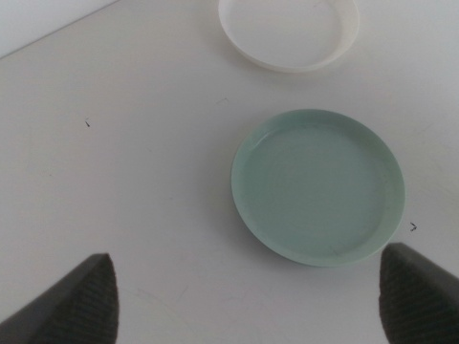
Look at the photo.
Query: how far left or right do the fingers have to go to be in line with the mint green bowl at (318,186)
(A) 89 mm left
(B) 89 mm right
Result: (B)
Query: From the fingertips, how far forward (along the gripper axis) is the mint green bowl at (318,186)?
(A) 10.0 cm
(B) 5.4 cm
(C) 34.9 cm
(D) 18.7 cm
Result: (C)
